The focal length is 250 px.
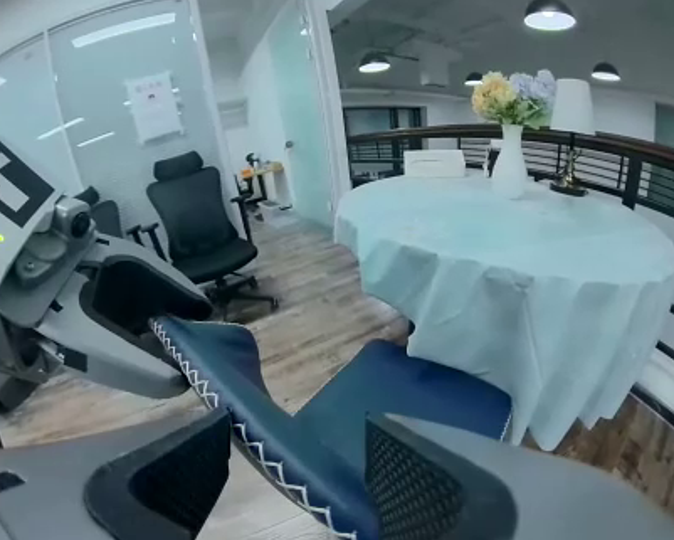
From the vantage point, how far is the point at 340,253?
7.632ft

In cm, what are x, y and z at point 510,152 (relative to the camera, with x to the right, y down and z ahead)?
(48.4, -32.5, 62.2)

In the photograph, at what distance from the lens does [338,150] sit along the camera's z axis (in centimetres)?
219.0

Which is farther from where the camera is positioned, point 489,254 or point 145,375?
point 489,254

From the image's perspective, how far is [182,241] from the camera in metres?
1.46

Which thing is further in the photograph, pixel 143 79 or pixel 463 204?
pixel 143 79

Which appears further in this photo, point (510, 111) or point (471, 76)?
point (471, 76)

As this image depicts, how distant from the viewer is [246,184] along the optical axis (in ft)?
12.72

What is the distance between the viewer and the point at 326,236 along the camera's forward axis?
2745mm

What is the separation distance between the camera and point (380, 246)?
0.49 m

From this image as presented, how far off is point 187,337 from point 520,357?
1.567ft

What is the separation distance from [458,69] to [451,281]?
19.589ft

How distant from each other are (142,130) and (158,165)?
320 millimetres

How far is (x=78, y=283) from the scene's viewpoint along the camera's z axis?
109mm

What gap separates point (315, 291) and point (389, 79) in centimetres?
453.1

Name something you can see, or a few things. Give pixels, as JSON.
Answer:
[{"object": "backrest", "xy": [266, 429]}]

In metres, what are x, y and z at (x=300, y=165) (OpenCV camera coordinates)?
(-0.390, -1.168, 2.716)

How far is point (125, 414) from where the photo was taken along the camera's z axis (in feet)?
2.88
